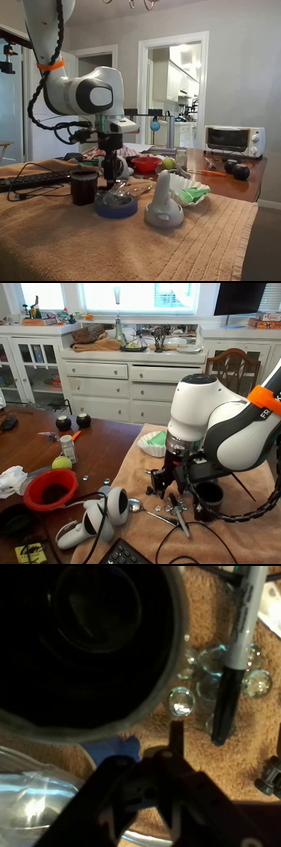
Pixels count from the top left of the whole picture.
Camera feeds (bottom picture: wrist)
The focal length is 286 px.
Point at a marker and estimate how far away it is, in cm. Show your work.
Pixel: (238, 657)
Endpoints: (227, 652), (247, 657)
Span in pixels = √((247 − 227)² + (657 − 652)²) = 21 px
True span ≈ 1.1 cm
Distance from the camera = focal length × true span ÷ span in pixels = 286 × 1.1 ÷ 21 = 15.0 cm
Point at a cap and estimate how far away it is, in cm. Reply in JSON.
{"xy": [228, 703], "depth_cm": 16.5}
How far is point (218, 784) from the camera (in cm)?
20.2
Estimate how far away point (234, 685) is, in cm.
16.0
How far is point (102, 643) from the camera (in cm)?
15.8
